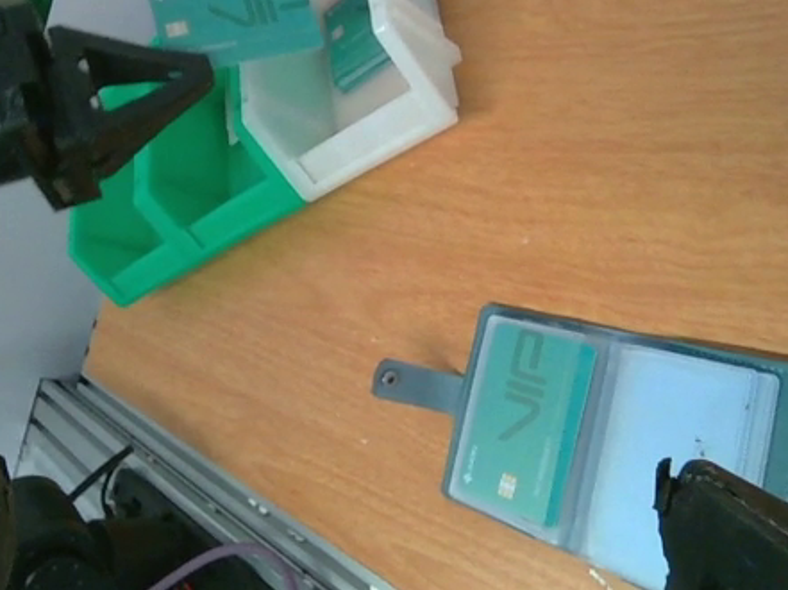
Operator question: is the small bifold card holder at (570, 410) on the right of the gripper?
yes

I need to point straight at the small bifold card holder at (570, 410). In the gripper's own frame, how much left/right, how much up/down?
10.8 centimetres right, then 13.4 centimetres down

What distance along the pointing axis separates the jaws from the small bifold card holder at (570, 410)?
18.6 centimetres

